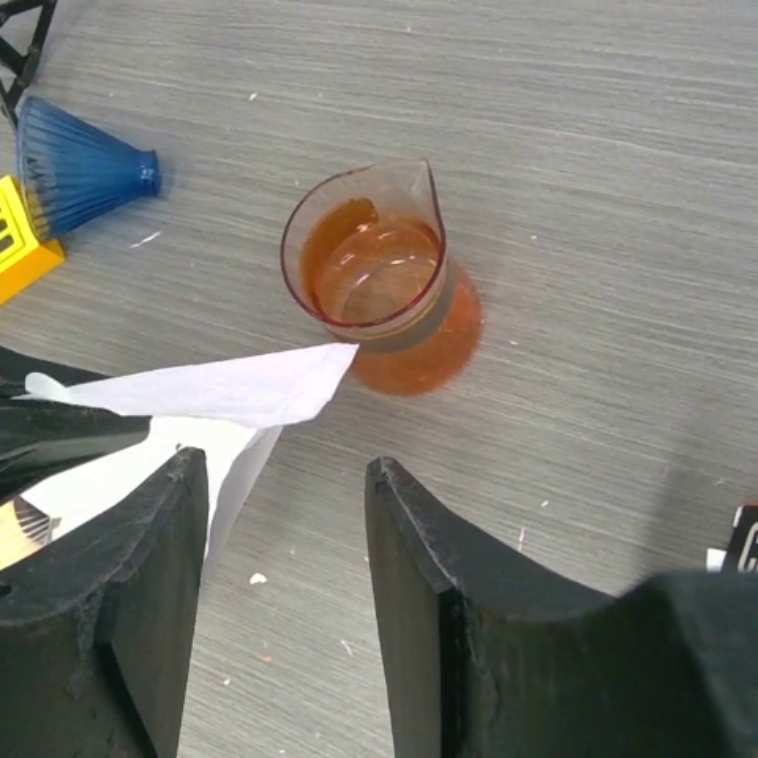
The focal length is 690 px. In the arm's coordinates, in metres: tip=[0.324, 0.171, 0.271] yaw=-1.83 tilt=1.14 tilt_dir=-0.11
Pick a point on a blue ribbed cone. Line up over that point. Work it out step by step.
Blue ribbed cone: pixel (86, 172)
Going straight down, the gripper lands at: (423, 521)
Gap right in the picture ≈ -0.201 m
Gap up in the picture ≈ 0.223 m
Picture right, in the arm's axes = (cos(yaw), sin(yaw)) = (cos(-1.83), sin(-1.83)) = (-0.256, -0.967)
Picture up, in the arm's axes = (-sin(yaw), cos(yaw)) = (0.967, -0.256)
Move = gap right × picture right + gap up × picture up = -0.201 × (-0.256, -0.967) + 0.223 × (0.967, -0.256) = (0.267, 0.137) m
Target = tip + move = (0.324, 0.171) + (0.267, 0.137) = (0.591, 0.308) m
Length of the move = √(0.267² + 0.137²) = 0.300 m
Lined up to begin with (within 0.02 m)? 0.300 ≥ 0.02, so no
